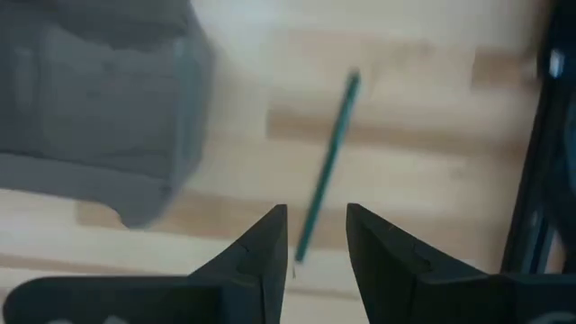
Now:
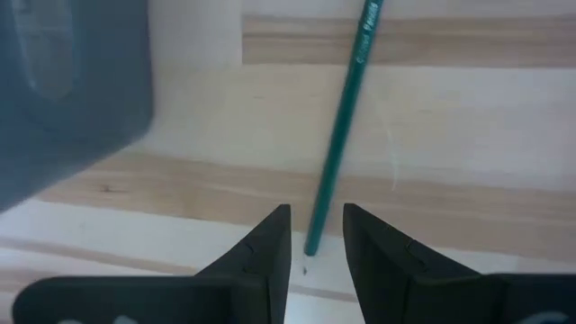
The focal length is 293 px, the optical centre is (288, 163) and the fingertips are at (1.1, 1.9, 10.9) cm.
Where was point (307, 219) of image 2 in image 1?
[297, 237]
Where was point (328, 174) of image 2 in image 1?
[314, 208]
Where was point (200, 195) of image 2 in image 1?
[226, 222]
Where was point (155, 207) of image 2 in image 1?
[192, 231]
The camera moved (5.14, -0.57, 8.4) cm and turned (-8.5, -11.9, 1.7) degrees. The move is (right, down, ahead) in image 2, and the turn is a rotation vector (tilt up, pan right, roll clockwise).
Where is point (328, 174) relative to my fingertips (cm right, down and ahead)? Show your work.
Same point in image 1: (314, 208)
Lens distortion: small
Without the rotation = (314, 208) rotated by (8.5, 11.9, -1.7) degrees = (378, 163)
Disparity in x = 378 - 328 = 50 px
Pixels from centre = 378 - 288 = 90 px
Depth = (focal length * move right - pixels from centre * move ahead) / disparity = (293 * 5.14 - 90 * 8.4) / 50 = (1506.02 - 756) / 50 = 750.02 / 50 = 15.0 cm
Right of the camera = (x - centre x) * depth / focal length = (328 - 288) * 15.0 / 293 = 2.0 cm
Down from the camera = (y - centre y) * depth / focal length = (174 - 163) * 15.0 / 293 = 0.6 cm
From the fingertips = (right, down, depth) - fingertips = (2.0, 0.6, 15.0) - (1.1, 1.9, 10.9) = (0.9, -1.3, 4.1) cm
Between the fingers? no
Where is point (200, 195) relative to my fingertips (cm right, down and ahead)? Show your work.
Same point in image 1: (226, 222)
Lens distortion: small
Without the rotation = (226, 222) rotated by (8.5, 11.9, -1.7) degrees = (289, 178)
Disparity in x = 289 - 200 = 89 px
Pixels from centre = 289 - 288 = 1 px
Depth = (focal length * move right - pixels from centre * move ahead) / disparity = (293 * 5.14 - 1 * 8.4) / 89 = (1506.02 - 8.4) / 89 = 1497.62 / 89 = 16.8 cm
Right of the camera = (x - centre x) * depth / focal length = (200 - 288) * 16.8 / 293 = -5.0 cm
Down from the camera = (y - centre y) * depth / focal length = (195 - 163) * 16.8 / 293 = 1.8 cm
From the fingertips = (right, down, depth) - fingertips = (-5.0, 1.8, 16.8) - (1.1, 1.9, 10.9) = (-6.1, -0.1, 5.9) cm
Between the fingers? no
